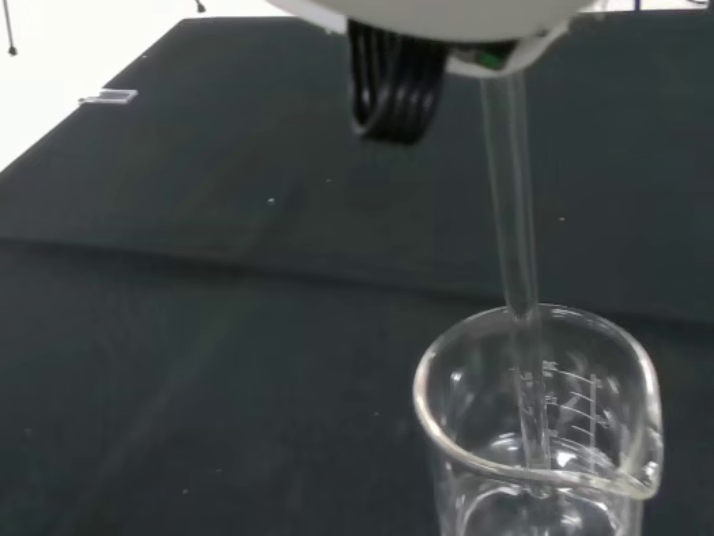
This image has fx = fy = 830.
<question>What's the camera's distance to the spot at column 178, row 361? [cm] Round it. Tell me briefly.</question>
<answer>That's 41 centimeters.</answer>
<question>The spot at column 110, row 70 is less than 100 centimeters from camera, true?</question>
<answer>No.</answer>
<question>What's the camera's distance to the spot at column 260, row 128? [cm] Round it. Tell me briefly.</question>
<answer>59 centimeters, roughly.</answer>
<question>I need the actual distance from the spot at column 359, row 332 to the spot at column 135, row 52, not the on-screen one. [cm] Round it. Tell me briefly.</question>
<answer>242 centimeters</answer>
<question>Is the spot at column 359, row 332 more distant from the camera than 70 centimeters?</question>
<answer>No.</answer>
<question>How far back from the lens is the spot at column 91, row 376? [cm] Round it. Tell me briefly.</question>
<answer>That's 41 centimeters.</answer>
